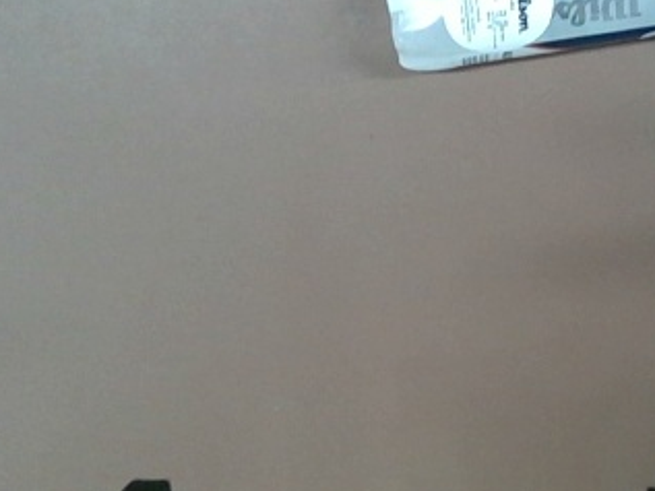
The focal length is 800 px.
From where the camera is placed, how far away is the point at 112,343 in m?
0.669

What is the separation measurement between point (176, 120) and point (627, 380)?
0.402m

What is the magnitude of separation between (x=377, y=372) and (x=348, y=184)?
153 millimetres

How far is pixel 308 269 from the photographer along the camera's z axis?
2.065 feet

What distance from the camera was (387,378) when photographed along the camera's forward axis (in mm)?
643

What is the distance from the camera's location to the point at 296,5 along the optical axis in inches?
22.87

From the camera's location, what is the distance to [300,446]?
26.34 inches

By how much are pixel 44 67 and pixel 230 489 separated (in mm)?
363

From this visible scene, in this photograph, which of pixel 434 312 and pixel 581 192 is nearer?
pixel 581 192

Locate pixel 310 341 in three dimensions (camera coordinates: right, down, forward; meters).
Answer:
(-0.011, 0.076, 0.644)

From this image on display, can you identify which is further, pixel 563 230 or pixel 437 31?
pixel 563 230

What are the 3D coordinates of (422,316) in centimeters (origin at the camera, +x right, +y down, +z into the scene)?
(7.6, 5.6, 62.6)

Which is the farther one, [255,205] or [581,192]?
[255,205]

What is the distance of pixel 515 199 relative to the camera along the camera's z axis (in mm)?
592

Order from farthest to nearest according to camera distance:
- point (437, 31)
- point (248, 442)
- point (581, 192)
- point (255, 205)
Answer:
point (248, 442) > point (255, 205) > point (581, 192) > point (437, 31)

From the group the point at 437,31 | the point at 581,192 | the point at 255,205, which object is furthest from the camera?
the point at 255,205

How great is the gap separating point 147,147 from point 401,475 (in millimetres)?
329

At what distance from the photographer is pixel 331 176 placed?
608 mm

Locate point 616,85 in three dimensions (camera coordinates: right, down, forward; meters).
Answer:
(0.211, -0.118, 0.560)

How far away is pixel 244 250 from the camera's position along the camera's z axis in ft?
2.077

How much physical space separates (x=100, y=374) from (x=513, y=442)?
1.105 ft

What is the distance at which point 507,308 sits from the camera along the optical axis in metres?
0.614

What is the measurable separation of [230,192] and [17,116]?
16.5cm
